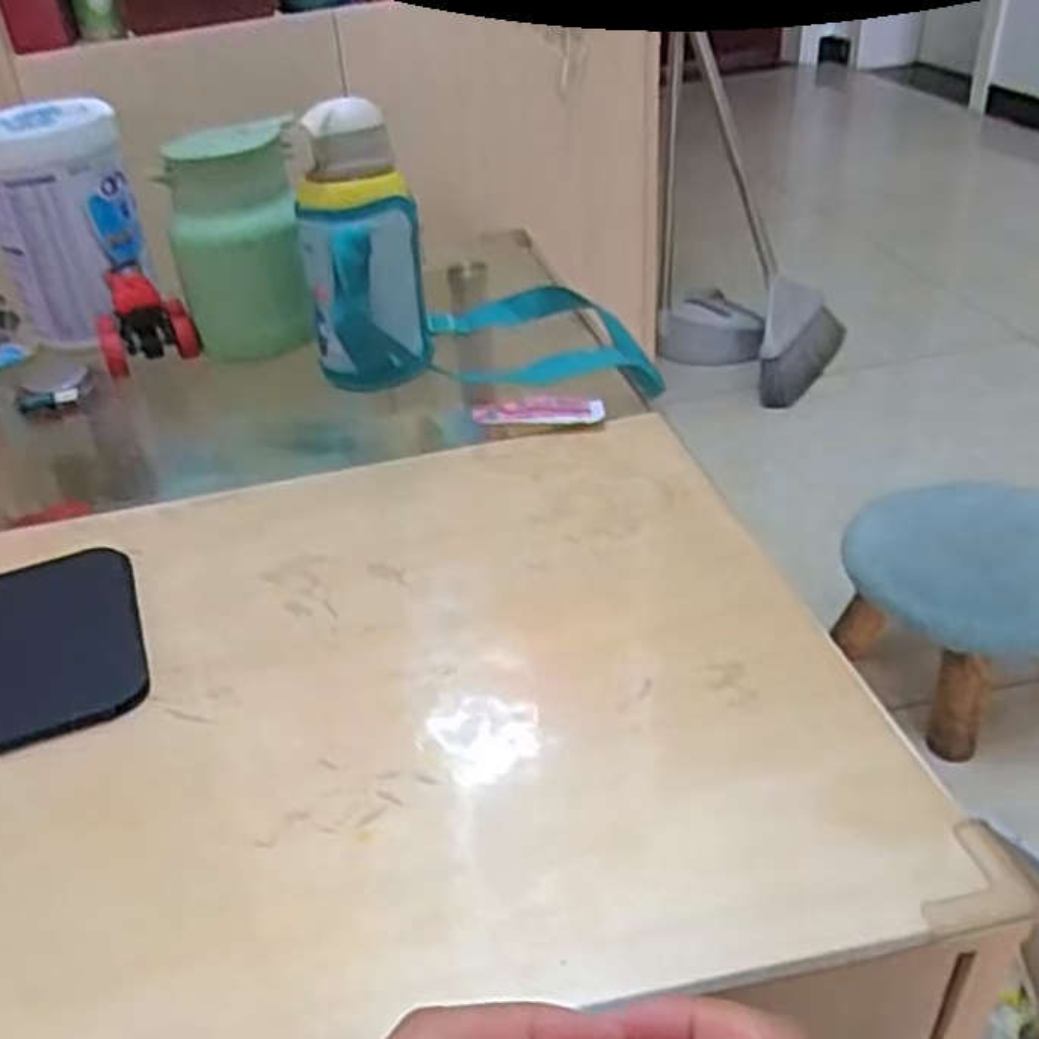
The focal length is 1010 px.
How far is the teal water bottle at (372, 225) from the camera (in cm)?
74.2
